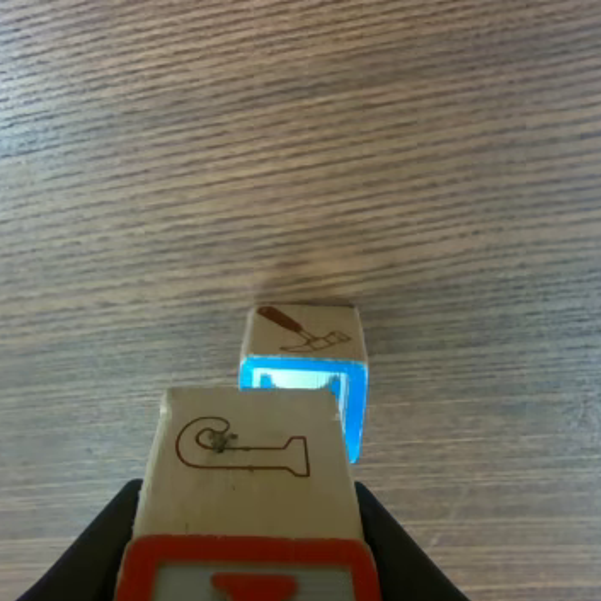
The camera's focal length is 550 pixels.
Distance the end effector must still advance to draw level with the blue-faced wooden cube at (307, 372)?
0.037 meters

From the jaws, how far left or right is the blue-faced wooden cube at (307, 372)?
right by 0.013 meters

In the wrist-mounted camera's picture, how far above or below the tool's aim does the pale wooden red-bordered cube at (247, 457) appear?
up by 0.017 meters

